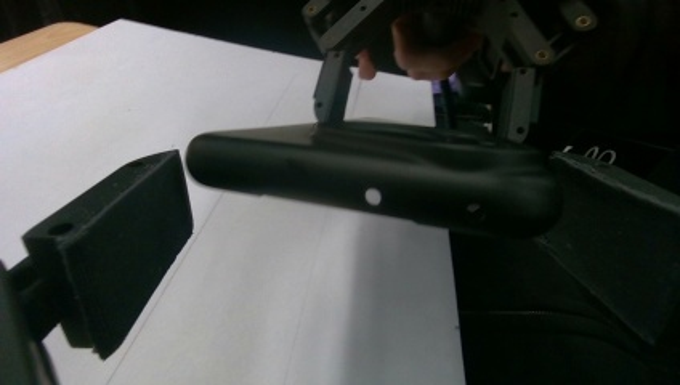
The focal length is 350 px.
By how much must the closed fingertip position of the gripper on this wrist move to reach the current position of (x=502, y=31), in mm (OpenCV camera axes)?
(70, -69, 51)

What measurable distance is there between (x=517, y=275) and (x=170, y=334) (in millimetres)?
264

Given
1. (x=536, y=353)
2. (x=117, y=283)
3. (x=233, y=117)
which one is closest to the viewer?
(x=117, y=283)

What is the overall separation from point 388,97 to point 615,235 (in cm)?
44.0

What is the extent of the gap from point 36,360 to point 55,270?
0.02 m

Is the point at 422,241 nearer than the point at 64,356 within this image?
No

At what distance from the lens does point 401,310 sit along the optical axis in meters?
0.25

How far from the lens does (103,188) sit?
6.7cm

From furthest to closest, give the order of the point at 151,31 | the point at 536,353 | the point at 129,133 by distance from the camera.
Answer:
the point at 151,31
the point at 129,133
the point at 536,353

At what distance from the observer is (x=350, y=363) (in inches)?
8.38

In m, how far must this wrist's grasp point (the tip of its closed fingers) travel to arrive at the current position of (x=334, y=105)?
0.07

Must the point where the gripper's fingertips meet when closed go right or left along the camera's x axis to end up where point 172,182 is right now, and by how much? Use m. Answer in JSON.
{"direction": "left", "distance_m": 0.044}

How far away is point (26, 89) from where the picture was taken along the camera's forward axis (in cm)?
37.2

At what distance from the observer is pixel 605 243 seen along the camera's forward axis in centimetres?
7.0

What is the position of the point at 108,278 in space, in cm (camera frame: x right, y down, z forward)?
(-4.1, 1.5, 6.1)

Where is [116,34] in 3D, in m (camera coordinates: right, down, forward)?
(-0.325, -0.230, 0.501)

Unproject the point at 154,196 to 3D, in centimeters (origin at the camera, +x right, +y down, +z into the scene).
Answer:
(-4.0, 0.1, 7.4)

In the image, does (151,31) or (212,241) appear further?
(151,31)

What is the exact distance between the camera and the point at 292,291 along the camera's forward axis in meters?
0.24

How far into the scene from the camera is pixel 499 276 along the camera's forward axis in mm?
286

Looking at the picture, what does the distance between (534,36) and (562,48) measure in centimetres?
1.5

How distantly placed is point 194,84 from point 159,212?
0.41 meters

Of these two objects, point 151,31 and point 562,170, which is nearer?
point 562,170

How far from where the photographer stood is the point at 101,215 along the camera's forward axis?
2.34 inches

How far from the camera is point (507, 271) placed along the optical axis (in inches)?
11.45

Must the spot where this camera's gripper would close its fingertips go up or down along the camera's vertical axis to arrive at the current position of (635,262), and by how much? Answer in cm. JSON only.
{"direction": "down", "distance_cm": 1.8}
